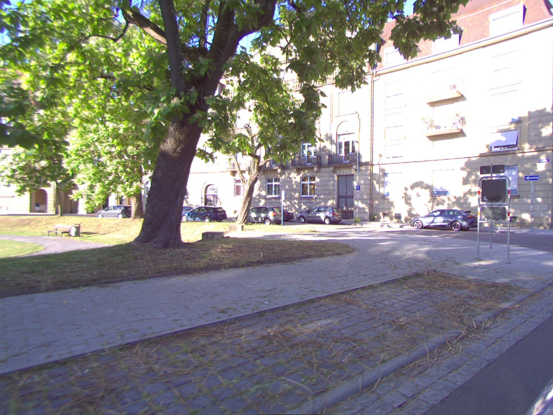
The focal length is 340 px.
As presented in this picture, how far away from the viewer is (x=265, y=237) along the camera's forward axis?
11.9 meters

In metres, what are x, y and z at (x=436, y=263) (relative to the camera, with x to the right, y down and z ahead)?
(3.88, 1.29, 8.16)

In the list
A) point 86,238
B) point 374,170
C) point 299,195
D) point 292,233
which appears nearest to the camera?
point 292,233

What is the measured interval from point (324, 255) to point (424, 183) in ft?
77.3

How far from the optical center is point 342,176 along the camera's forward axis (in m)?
34.9

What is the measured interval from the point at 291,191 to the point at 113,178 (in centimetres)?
1988

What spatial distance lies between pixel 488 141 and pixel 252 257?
25.3 meters

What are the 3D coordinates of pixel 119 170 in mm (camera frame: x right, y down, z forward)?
(-11405, -2616, 25523)

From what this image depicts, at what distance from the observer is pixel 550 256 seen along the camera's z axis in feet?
31.5

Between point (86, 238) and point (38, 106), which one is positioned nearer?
point (38, 106)

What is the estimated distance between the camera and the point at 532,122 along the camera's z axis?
2363 centimetres

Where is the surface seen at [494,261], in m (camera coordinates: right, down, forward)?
(5.60, 1.33, 8.58)

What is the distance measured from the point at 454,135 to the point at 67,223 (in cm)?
3156

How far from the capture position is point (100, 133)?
22116 mm

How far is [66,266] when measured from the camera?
633 centimetres

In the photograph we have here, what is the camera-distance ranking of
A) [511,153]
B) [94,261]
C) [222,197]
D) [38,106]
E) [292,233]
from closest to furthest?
[94,261], [38,106], [292,233], [511,153], [222,197]

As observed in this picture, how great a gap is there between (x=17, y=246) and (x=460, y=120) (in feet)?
100

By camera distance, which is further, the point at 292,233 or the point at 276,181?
the point at 276,181

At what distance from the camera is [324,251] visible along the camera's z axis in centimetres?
937

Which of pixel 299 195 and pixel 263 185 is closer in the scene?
pixel 299 195

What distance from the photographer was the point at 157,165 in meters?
8.07

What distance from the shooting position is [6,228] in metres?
27.3

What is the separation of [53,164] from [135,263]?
27.8 metres
